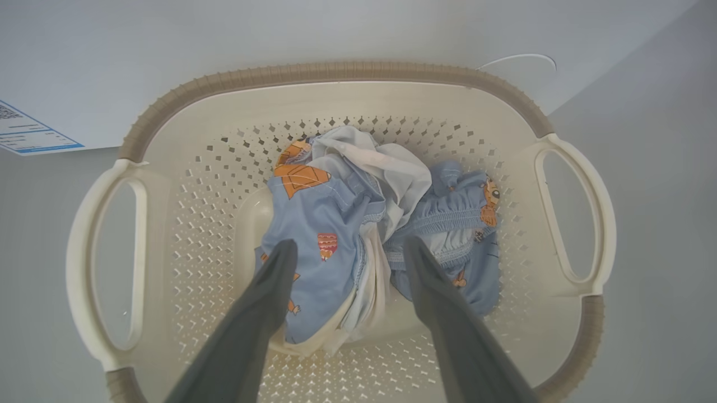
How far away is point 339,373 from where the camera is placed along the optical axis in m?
0.22

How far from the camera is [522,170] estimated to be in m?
0.22

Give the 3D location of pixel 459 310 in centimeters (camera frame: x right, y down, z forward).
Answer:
(2.5, 2.4, 7.0)

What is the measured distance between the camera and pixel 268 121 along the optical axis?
216mm

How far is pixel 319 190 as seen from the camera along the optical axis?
0.20m

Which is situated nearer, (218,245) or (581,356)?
(581,356)

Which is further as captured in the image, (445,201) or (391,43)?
(445,201)

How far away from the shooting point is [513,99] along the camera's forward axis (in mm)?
201

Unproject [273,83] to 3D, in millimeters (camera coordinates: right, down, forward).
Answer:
(-60, -93, 188)

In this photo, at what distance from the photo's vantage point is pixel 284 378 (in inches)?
8.32

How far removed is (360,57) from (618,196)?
1.277ft

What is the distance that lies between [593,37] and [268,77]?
0.838 feet

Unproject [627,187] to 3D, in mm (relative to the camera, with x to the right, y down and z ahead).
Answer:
(362, -41, 357)

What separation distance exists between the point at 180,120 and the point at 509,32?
24.0cm

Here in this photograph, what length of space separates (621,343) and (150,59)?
532mm

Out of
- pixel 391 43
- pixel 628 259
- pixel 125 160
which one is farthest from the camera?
pixel 628 259

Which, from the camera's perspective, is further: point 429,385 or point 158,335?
point 429,385

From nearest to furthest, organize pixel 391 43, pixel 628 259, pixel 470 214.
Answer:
pixel 391 43
pixel 470 214
pixel 628 259

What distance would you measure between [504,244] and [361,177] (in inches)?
5.64

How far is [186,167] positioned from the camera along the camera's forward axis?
0.658 feet

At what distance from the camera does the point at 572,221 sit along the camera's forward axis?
341 mm

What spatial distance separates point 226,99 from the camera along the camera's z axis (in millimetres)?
185

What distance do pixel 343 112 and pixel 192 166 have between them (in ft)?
0.41
